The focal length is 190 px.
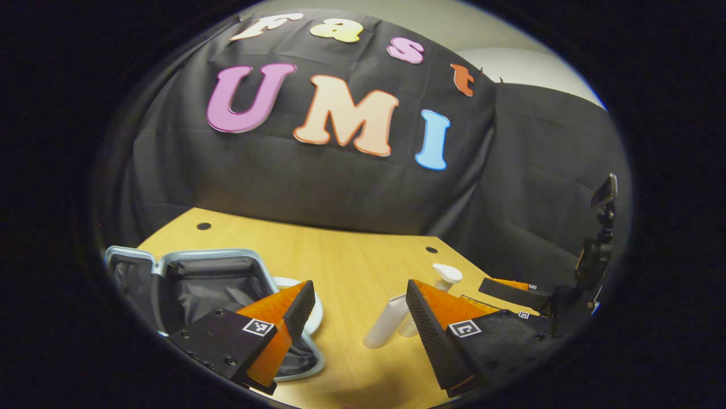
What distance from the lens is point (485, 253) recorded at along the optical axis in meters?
0.665

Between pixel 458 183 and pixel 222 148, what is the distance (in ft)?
3.242

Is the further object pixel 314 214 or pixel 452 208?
pixel 452 208

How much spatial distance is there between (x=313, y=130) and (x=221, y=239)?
466 mm

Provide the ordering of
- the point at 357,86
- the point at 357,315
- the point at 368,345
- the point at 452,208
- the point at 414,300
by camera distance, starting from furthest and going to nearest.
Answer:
the point at 452,208, the point at 357,86, the point at 357,315, the point at 368,345, the point at 414,300

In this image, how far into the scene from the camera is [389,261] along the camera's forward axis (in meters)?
0.516

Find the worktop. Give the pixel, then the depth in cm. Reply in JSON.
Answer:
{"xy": [341, 255], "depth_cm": 49.4}

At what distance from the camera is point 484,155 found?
0.747 m

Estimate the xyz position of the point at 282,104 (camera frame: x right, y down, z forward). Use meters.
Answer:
(-0.257, -0.379, 0.449)

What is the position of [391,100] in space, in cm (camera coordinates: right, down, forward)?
(10.2, -44.6, 55.0)

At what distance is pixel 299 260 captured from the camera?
0.423 metres

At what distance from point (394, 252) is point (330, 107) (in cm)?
58.1

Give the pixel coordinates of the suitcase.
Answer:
[186,284]

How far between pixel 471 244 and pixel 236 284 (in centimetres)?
94.7

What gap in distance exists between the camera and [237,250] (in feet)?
0.902

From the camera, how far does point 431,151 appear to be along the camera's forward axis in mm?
664

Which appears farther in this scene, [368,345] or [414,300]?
[368,345]

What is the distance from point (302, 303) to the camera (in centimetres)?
10.3

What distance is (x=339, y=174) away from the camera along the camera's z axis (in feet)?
1.950
